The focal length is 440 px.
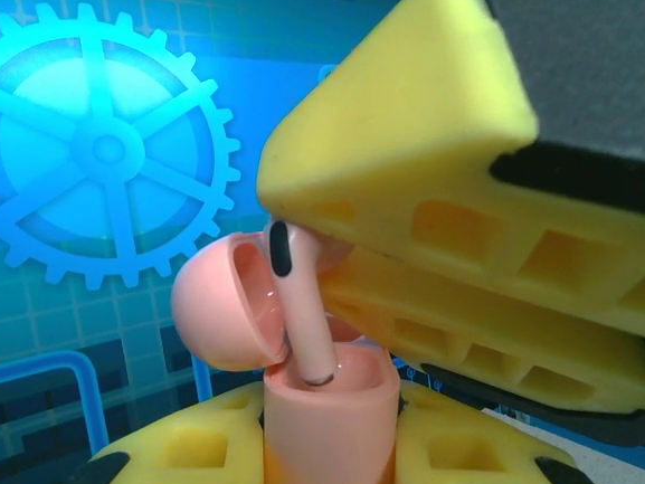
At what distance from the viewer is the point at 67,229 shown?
1.425ft

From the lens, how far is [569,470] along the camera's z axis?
0.062 metres

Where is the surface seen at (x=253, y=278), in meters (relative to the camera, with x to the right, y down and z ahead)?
(-0.014, 0.008, 0.091)

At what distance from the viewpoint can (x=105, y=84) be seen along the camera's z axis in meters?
0.452

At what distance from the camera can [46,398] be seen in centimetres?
42.4

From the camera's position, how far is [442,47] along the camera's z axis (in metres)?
0.044

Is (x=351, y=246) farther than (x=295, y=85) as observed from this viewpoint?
No

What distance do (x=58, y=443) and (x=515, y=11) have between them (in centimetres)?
52.9

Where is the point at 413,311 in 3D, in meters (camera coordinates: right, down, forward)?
(0.015, 0.011, 0.070)

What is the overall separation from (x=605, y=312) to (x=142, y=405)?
1.678ft

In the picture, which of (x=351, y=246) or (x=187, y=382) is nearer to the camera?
(x=351, y=246)

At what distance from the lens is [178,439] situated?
7.0 centimetres

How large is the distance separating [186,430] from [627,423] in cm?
7.3

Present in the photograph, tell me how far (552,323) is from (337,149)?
4.5cm

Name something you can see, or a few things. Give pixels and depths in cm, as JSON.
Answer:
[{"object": "peach-pink charging case", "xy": [330, 429], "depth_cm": 6.6}]

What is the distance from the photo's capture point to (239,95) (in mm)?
530

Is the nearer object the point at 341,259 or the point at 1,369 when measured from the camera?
the point at 341,259

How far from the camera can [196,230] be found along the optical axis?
1.654 ft
